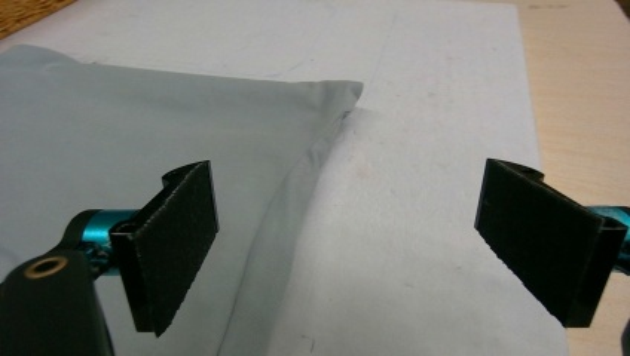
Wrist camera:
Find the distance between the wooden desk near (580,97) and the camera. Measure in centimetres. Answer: 26.9
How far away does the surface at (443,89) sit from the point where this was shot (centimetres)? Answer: 26.2
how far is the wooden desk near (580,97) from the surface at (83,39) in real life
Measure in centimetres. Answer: 53.5
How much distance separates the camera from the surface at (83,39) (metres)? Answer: 0.397
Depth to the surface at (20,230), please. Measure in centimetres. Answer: 20.1
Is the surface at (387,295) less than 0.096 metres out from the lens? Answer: No.
